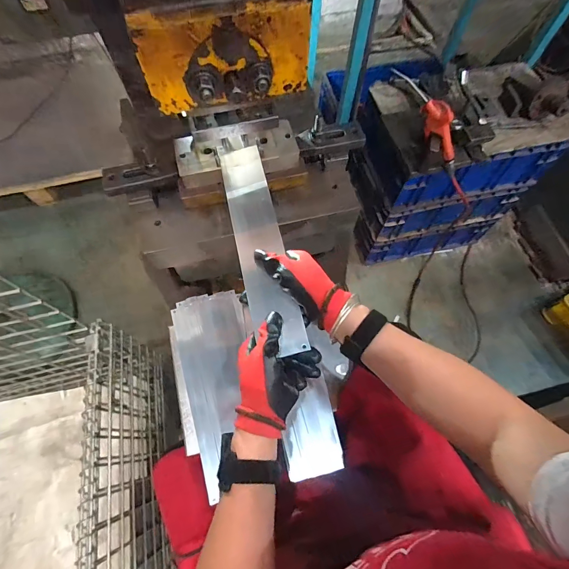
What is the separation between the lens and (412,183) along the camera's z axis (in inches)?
34.61

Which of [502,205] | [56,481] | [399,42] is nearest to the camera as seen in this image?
[56,481]

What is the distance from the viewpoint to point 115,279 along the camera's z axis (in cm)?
118.8

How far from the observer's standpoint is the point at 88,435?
613mm

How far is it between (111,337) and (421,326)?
991 mm

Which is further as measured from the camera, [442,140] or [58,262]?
[58,262]

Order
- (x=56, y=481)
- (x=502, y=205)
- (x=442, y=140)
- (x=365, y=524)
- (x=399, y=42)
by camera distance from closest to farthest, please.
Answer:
(x=365, y=524) → (x=442, y=140) → (x=56, y=481) → (x=502, y=205) → (x=399, y=42)

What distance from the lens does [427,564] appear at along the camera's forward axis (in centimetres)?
23.7

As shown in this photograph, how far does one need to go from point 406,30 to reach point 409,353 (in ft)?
6.091

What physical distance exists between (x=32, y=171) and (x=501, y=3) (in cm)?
222.1

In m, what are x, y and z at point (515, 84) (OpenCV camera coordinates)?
(0.602, -0.522, 0.886)

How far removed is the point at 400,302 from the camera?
1.279 metres

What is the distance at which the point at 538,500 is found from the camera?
0.254 m

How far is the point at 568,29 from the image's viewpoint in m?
0.960

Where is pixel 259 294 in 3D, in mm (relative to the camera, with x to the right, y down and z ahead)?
(-31, 12, 428)

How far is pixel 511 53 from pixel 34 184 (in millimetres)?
1757

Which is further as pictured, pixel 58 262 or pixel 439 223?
pixel 58 262

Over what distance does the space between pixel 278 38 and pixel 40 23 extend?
40.4cm

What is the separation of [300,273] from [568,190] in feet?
3.856

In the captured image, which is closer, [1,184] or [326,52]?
[1,184]

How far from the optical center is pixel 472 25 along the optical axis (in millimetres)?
1752

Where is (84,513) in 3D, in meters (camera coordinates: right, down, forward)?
(-0.328, 0.375, 0.557)

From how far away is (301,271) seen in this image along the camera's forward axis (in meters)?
0.408
